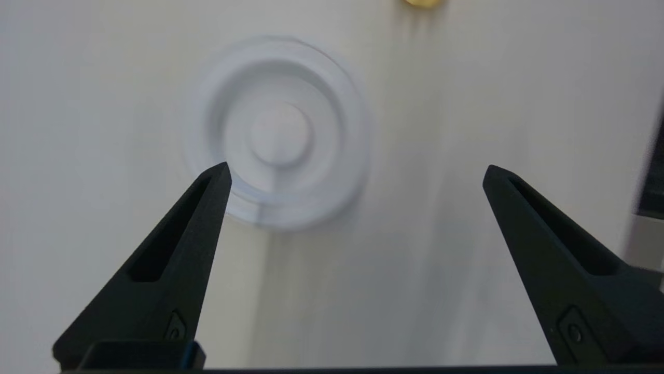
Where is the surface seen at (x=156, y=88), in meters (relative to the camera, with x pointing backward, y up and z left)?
(-0.236, 0.068, 0.122)

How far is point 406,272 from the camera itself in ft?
0.791

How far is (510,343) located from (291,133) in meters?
0.220

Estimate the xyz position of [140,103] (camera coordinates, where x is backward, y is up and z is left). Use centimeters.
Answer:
(-23.7, 5.8, 13.4)

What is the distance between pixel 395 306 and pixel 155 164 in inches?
7.94

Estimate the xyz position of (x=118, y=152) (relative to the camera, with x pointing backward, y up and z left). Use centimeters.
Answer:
(-24.0, 2.3, 15.2)

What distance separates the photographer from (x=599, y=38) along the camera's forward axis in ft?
0.754

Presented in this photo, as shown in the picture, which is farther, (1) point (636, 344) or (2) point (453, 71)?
(2) point (453, 71)

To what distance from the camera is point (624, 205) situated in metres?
0.243

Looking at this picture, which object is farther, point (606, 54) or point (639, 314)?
point (606, 54)

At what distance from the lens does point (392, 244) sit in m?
0.240

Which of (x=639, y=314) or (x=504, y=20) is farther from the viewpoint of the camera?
(x=504, y=20)

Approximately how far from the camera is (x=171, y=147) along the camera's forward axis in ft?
0.784

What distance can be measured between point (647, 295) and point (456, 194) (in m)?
0.171

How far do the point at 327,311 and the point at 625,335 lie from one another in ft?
0.660

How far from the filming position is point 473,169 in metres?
0.235

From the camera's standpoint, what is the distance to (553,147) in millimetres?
235

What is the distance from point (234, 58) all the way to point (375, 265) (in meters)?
0.177

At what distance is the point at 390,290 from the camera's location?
24.2 cm

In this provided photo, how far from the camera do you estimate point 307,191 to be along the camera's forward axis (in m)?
0.238
